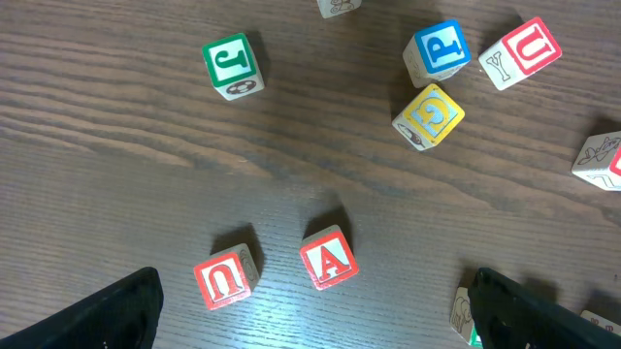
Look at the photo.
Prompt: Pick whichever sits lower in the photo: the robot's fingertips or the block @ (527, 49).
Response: In the photo, the robot's fingertips appear lower than the block @ (527, 49).

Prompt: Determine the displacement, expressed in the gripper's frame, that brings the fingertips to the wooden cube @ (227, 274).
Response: It's 53 mm to the left, 72 mm down and 80 mm forward in the gripper's frame.

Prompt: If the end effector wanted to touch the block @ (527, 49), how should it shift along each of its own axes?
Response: Using the gripper's own axes, the move from the fingertips to the block @ (527, 49) is 138 mm to the right, 56 mm up and 145 mm forward.

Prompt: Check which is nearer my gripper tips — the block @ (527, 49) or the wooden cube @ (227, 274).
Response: The wooden cube is the nearer one.

